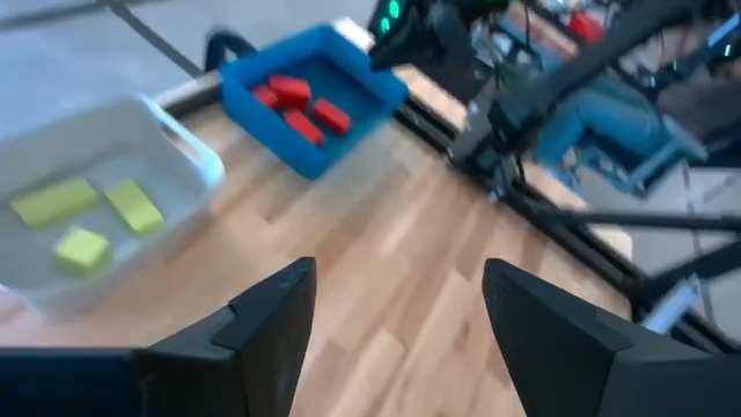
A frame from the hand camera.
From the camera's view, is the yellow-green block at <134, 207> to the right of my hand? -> No.
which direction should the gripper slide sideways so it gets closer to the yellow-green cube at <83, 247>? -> left
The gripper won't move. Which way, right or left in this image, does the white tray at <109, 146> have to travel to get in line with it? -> right
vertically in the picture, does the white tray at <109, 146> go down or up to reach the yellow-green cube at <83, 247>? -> down
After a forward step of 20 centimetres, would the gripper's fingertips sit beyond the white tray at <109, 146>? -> No.
